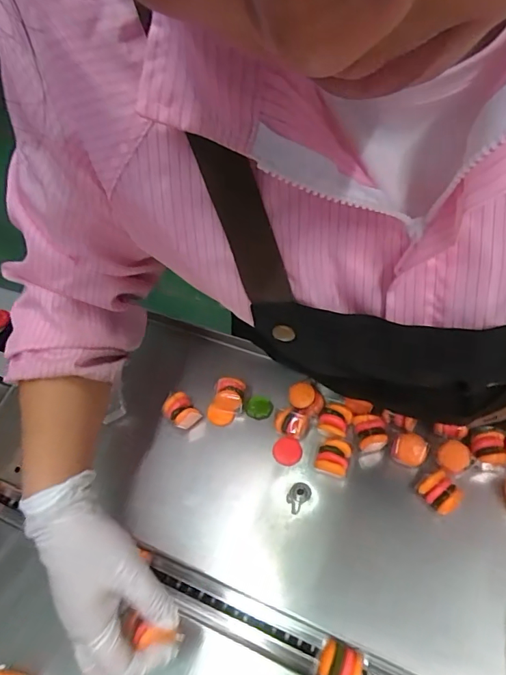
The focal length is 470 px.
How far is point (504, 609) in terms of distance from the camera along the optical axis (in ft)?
1.261

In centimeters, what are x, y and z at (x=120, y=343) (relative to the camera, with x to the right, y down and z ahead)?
(-11.9, 0.6, 42.7)

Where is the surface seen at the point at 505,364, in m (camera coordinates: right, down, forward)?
(0.147, 0.016, 0.271)

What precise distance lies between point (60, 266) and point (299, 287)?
203 mm

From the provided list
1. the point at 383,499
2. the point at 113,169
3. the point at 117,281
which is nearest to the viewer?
the point at 113,169

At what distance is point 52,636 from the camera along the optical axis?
64.7 cm

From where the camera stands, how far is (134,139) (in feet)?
0.822

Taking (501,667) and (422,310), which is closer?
(422,310)

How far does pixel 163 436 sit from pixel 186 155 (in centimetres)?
32.3

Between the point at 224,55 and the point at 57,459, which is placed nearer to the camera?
the point at 224,55

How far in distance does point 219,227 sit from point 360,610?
36.1cm

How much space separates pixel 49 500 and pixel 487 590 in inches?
14.26

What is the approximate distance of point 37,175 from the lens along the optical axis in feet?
1.068

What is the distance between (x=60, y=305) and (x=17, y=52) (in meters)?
0.192

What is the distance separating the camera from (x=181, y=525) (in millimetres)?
468

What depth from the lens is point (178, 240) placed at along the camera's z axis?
28.1 centimetres

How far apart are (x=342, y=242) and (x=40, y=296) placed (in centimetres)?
25.3

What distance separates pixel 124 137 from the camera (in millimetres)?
249

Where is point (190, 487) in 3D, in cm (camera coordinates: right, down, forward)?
(-6.4, 15.5, 48.4)

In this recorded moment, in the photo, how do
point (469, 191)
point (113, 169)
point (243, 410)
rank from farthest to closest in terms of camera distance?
point (243, 410) > point (113, 169) > point (469, 191)

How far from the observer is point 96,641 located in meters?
0.321

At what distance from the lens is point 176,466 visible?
1.601 ft

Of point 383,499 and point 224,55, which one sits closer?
point 224,55
